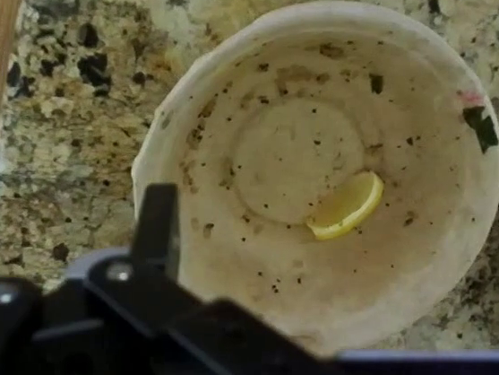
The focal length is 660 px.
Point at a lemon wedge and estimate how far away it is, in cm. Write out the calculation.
Position in the image: (346, 204)
Edge pixels: (313, 234), (381, 179)
Size in pixels = √((381 − 313)² + (234 − 179)²) = 87 px
True size ≈ 5.4 cm
Depth = focal length × true size ÷ size in pixels = 660 × 5.4 ÷ 87 = 41.0 cm
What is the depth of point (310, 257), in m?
0.42
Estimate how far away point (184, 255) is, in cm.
38.3
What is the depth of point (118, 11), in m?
0.36
